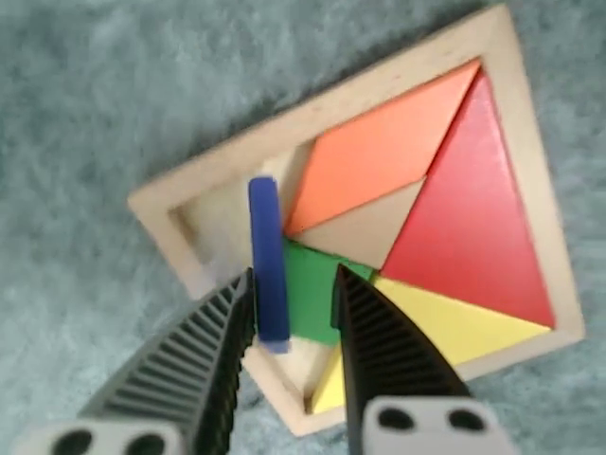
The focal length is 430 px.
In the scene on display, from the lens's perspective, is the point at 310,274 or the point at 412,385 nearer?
the point at 412,385

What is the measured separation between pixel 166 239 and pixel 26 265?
0.190ft

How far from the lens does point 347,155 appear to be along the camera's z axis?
0.453 ft

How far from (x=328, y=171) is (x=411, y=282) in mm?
53

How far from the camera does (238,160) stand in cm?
13.7

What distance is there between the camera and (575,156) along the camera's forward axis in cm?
14.5

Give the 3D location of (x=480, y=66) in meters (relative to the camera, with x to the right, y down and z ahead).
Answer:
(0.055, -0.046, 0.127)

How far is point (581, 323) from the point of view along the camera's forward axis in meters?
0.17

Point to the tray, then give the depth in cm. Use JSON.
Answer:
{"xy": [313, 121], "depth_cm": 13.2}

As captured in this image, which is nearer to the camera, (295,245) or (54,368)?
(295,245)

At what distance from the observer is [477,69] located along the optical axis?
0.13m

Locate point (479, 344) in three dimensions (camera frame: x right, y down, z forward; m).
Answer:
(0.074, 0.048, 0.171)

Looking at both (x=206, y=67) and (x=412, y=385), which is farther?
(x=206, y=67)

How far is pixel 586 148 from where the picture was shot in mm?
143

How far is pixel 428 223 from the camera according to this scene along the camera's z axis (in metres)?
0.15

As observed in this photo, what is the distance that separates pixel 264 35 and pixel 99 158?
6.9 cm

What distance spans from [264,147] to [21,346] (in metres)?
0.14

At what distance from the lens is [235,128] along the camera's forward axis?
0.14 meters
